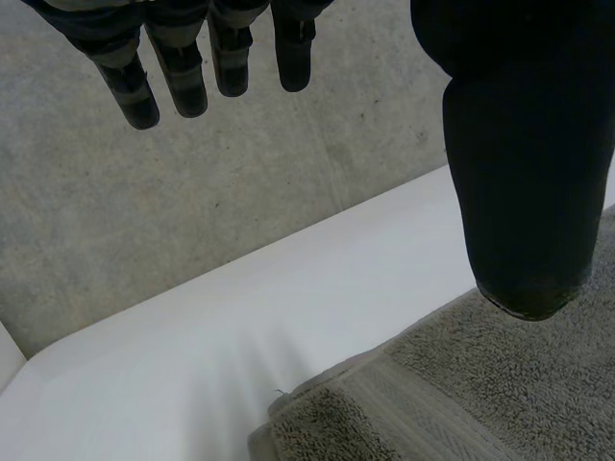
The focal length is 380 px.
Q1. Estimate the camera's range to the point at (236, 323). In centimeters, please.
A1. 45.0 cm

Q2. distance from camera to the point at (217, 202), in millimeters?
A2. 637 mm

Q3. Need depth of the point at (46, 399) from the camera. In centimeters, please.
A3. 43.2 cm

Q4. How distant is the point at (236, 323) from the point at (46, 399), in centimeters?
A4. 23.4 cm

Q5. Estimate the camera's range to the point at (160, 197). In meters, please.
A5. 0.606 m

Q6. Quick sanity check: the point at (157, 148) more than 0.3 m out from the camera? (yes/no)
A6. yes

